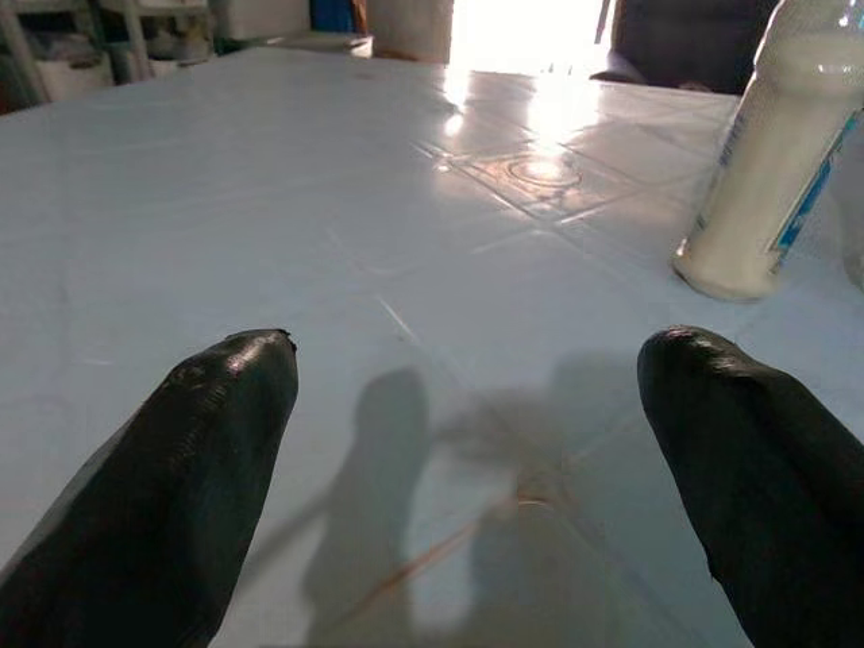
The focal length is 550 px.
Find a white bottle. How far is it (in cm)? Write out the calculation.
Pixel: (768, 164)
Edges: (730, 125), (830, 165)
Apparent size = sqrt((830 - 730)**2 + (165 - 125)**2) = 108 px
Physical size ~ 4.1 cm
Depth = focal length * physical size / apparent size = 550 * 4.1 / 108 = 20.9 cm
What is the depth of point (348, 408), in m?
0.17
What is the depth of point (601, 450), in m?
0.17
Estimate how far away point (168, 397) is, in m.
0.07
